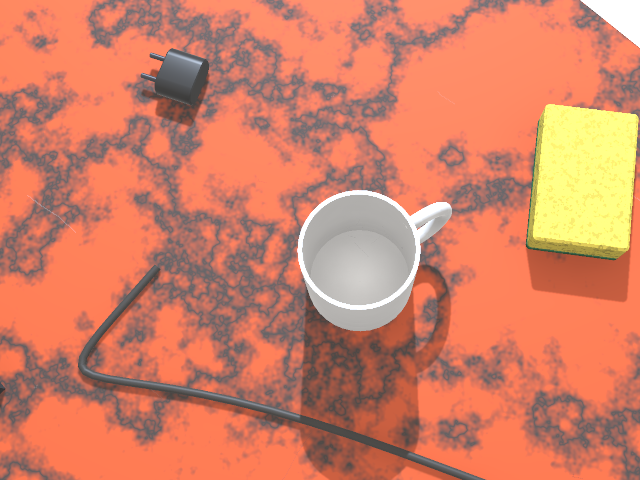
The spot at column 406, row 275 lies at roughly 70 cm from the camera.
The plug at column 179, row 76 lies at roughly 73 cm from the camera.
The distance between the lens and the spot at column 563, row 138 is 69 cm.
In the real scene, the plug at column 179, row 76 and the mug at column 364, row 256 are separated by 21 cm, point to point.
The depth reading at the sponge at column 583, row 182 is 68 cm.
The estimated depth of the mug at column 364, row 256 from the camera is 70 cm.
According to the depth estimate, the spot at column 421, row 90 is 74 cm from the camera.
